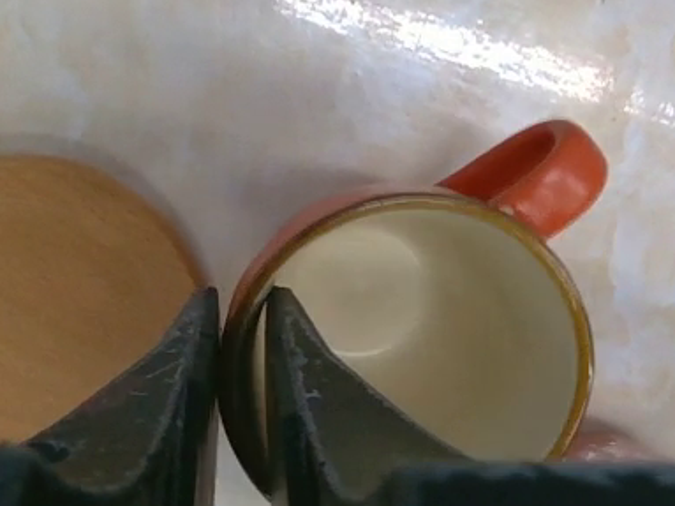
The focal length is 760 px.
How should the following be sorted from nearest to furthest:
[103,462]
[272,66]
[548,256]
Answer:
[103,462] → [548,256] → [272,66]

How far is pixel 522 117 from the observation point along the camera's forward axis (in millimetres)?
181

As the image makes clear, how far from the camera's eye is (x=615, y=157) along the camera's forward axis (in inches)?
7.26

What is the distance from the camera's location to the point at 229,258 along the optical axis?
0.18 metres

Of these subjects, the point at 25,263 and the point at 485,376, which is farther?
the point at 25,263

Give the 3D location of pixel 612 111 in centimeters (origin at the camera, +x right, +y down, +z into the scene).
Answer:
(6.4, -3.3, 18.2)

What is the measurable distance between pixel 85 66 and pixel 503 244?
0.340ft

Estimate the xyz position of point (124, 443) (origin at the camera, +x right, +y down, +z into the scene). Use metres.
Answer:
(-0.022, 0.019, 0.077)

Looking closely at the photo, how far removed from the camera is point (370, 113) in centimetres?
17.9

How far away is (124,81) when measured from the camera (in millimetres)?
173

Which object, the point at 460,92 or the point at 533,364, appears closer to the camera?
the point at 533,364

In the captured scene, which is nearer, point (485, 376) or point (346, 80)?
point (485, 376)

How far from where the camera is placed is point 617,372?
0.20 m

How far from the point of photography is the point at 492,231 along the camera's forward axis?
137 mm

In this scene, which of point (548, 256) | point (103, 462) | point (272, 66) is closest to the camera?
point (103, 462)

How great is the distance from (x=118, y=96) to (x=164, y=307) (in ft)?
0.17

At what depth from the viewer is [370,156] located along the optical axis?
0.18 m

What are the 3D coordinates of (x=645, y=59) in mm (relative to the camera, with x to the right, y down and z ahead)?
(71, -45, 180)

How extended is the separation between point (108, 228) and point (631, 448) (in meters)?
0.14

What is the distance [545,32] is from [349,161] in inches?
2.11

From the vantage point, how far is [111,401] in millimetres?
90

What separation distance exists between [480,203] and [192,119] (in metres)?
0.08

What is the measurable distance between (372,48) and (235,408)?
91mm
